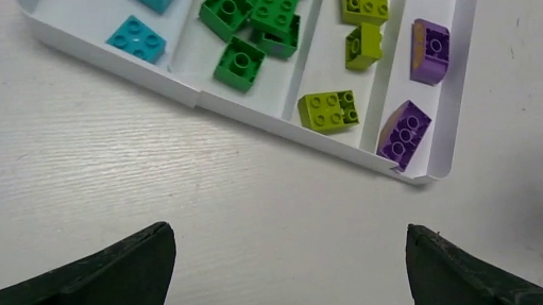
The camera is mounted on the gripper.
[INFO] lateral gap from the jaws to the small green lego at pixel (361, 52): 0.055 m to the right.
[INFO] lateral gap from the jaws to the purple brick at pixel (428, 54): 0.130 m to the right.
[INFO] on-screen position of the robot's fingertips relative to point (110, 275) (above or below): Above.
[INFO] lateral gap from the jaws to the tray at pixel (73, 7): 0.171 m to the left.
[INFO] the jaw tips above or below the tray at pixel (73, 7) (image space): Below.
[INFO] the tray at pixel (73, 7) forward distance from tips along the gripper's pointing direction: 0.222 m.
